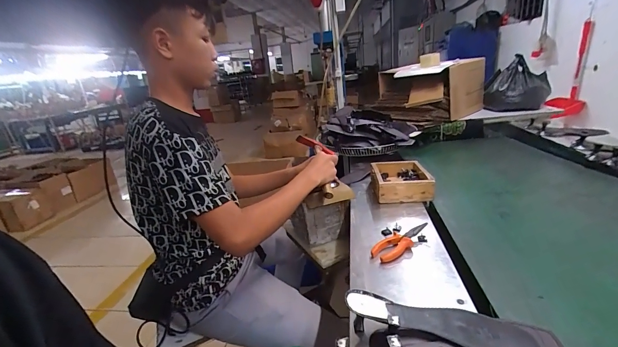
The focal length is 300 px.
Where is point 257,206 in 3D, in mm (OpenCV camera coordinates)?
(-111, 71, 637)

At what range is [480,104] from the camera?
68.93 inches

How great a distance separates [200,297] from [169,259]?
0.382 ft

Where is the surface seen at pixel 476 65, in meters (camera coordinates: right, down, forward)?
(0.908, -0.587, 1.604)

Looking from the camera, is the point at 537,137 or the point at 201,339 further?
the point at 537,137

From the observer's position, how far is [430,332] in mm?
413

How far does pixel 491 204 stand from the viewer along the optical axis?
791 mm

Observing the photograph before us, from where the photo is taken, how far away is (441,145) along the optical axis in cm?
145.2

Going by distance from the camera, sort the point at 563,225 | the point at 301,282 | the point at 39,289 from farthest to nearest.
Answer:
1. the point at 301,282
2. the point at 563,225
3. the point at 39,289

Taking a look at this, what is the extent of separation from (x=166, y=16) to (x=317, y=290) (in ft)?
3.343

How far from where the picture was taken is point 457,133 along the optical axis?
61.07 inches

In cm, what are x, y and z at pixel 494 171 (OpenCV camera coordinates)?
(63.7, -0.8, 101.9)

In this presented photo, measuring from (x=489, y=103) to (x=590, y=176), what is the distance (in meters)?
0.938

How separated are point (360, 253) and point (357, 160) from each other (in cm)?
62.2

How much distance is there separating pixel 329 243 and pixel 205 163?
1.487 ft

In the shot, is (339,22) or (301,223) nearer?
(301,223)

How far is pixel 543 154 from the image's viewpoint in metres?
1.140

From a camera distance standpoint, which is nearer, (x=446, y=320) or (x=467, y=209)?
(x=446, y=320)

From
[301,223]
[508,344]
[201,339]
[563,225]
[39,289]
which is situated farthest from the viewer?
[301,223]

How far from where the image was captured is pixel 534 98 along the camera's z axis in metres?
1.622

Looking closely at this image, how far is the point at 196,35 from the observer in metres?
0.699

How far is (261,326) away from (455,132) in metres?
1.347

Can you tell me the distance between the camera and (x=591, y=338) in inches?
16.57
